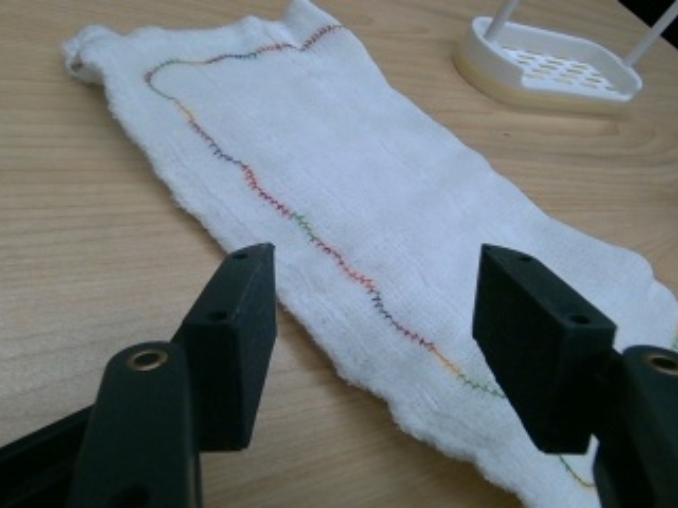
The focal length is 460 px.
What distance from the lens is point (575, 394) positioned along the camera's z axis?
73 millimetres

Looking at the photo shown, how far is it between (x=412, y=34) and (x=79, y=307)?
0.286 m

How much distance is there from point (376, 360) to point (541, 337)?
0.244ft

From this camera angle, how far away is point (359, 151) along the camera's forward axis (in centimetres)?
20.4

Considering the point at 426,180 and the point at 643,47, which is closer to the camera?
the point at 426,180

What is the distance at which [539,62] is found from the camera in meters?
0.346

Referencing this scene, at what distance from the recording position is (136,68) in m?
0.182

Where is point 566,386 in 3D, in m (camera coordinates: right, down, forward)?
(0.036, 0.021, 0.073)

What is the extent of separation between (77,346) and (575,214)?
0.244 m

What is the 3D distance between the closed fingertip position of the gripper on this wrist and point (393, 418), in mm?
47

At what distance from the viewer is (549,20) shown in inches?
18.79

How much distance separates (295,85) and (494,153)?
12.0 cm

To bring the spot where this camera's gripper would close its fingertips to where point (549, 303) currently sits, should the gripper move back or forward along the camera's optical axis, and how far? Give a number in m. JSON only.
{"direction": "back", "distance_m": 0.037}

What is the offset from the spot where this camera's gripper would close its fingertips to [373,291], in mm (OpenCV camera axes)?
(4, 5, 46)

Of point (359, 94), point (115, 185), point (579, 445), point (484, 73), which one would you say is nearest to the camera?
point (579, 445)

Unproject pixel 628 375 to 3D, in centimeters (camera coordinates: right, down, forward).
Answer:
(4.0, 1.7, 6.3)

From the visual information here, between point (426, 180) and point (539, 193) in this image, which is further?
point (539, 193)

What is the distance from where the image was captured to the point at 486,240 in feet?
0.645

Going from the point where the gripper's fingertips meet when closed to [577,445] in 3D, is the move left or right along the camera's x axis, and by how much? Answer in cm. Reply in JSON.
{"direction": "right", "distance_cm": 3.1}

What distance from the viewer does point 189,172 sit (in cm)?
16.8

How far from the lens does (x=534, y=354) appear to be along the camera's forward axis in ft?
0.258

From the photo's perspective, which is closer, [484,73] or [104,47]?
[104,47]

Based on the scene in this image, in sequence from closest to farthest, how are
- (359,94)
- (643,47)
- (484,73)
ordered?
(359,94) < (484,73) < (643,47)

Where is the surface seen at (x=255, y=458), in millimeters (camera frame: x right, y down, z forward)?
(-22, 55, 122)

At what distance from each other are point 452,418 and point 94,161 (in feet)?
0.484

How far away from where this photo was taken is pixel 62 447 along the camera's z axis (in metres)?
0.062

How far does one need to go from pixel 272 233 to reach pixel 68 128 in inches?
3.38
